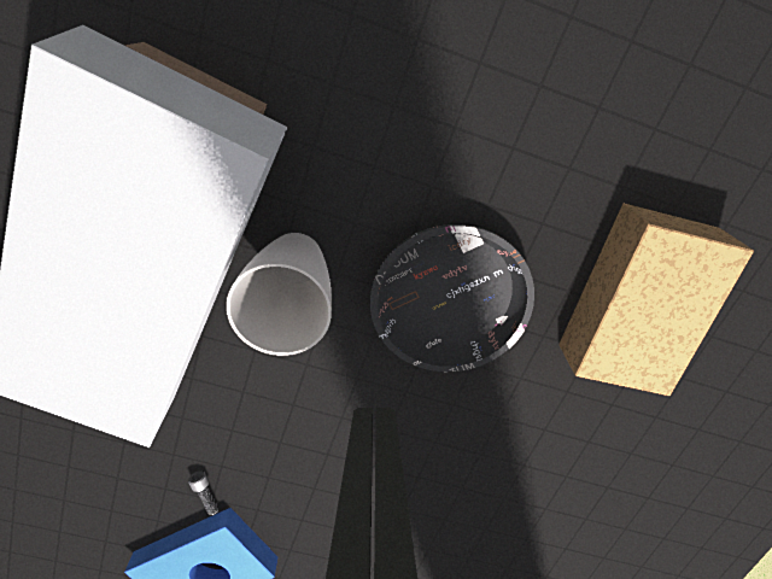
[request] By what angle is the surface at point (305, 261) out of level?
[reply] 85 deg
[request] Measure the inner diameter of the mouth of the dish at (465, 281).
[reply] 3in
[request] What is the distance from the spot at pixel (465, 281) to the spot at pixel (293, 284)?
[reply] 4in
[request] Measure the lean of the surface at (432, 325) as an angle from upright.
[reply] 90 deg
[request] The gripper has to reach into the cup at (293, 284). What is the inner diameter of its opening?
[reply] 2in
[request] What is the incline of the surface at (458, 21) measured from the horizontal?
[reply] 0 deg
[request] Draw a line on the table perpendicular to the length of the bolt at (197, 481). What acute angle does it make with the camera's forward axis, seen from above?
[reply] 77 deg
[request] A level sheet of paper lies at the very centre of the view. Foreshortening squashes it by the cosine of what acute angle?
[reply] 26 deg
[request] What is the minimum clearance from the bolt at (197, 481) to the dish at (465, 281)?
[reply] 7in
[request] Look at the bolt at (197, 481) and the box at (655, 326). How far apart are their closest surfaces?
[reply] 10in
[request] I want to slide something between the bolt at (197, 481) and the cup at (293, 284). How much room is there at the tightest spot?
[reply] 6in
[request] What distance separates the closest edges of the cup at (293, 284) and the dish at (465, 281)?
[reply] 1in
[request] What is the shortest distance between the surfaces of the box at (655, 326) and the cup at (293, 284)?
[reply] 6in
